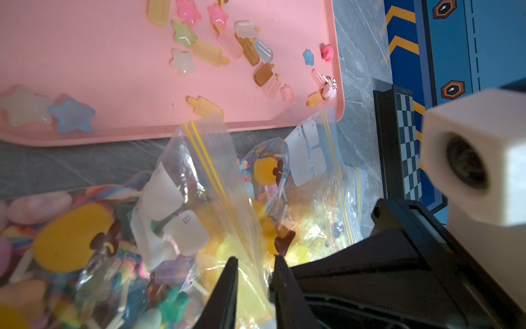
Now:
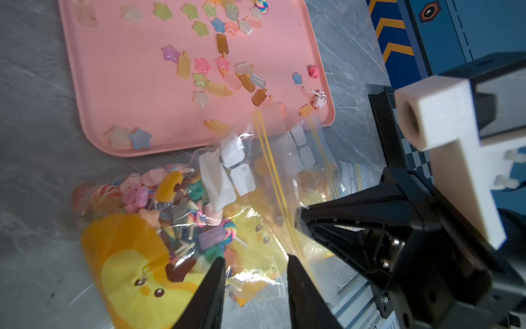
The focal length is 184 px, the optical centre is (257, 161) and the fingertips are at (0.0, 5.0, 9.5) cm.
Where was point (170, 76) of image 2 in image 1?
[135, 17]
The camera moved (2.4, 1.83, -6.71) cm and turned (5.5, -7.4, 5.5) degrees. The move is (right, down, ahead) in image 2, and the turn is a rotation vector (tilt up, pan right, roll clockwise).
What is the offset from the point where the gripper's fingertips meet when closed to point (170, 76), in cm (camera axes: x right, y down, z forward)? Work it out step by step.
In image 1: (135, 17)
Lens distortion: small
With the camera's turn undone = (135, 17) rotated by (-5.5, 7.4, -5.5) degrees = (162, 62)
Shift in y = 62 - 76 = -14 px
Pixels from centre = 62 - 161 = -99 px
Depth = (focal length * move down - pixels from centre * move ahead) / shift = (184 * 1.83 - (-99) * (-6.71)) / (-14) = (336.72 - 664.29) / (-14) = -327.57 / (-14) = 23.4 cm
Right of the camera: about -11.0 cm
Down from the camera: about -10.1 cm
Offset = (right, down, depth) - fingertips = (-11.0, -10.1, 23.4) - (0.0, 5.0, 9.5) = (-11.0, -15.1, 13.9) cm
If I closed now, would that point be between the fingertips? no
